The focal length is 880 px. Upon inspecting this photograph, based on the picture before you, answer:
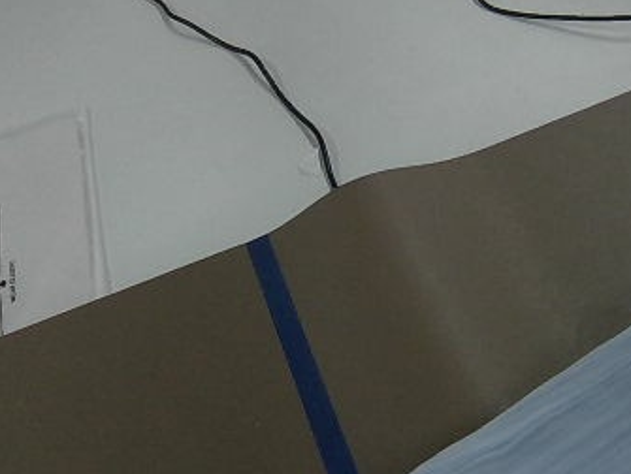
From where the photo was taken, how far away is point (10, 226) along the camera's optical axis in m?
0.561

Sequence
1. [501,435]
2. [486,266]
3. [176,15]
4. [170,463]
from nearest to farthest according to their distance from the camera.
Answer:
[501,435] < [170,463] < [486,266] < [176,15]

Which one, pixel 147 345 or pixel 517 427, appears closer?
pixel 517 427

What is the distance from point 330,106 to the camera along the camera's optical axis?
22.55 inches

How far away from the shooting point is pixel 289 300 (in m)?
0.352

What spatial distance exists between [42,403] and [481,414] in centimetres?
16.9

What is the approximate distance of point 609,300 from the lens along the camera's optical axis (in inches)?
12.67

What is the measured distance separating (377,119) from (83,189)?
191 mm

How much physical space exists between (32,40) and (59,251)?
221 millimetres

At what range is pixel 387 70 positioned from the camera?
0.582 metres

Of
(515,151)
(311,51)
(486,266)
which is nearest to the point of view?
(486,266)

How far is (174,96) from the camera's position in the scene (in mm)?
609

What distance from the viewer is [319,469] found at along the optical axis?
30.5cm

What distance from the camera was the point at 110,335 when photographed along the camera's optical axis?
0.361 meters

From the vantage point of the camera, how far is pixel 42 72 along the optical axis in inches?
25.80

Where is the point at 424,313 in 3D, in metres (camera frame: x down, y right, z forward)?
(0.029, 0.042, 0.334)

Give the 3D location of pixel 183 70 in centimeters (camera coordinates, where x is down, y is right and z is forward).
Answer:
(-11.7, -9.2, 62.5)

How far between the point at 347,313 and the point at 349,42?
31.3 centimetres

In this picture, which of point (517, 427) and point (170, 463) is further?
point (170, 463)

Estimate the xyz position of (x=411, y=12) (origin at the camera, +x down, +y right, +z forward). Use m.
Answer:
(-0.158, 0.068, 0.613)

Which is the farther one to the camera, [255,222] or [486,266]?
[255,222]

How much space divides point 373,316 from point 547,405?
79 millimetres

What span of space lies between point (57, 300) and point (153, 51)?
0.217 metres
